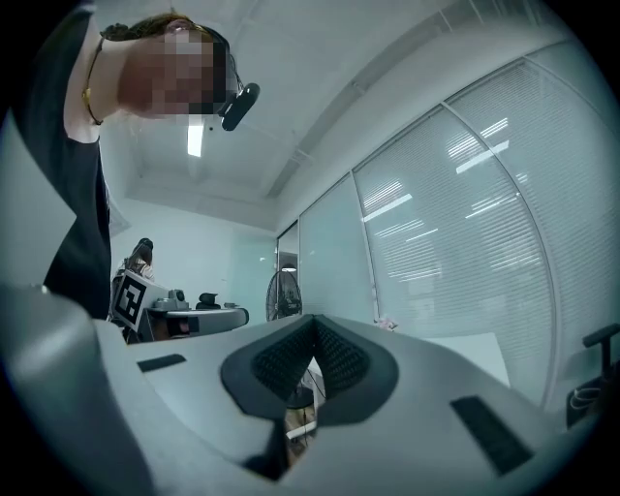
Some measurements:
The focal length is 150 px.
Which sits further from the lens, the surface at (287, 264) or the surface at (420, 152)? The surface at (287, 264).
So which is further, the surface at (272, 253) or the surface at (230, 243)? The surface at (272, 253).
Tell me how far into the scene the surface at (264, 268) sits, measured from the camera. 2.51 m.
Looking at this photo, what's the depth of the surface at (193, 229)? 2.04 m.
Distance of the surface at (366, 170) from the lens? 1.27 m.
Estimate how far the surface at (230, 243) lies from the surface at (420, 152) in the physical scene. 2.75 m.
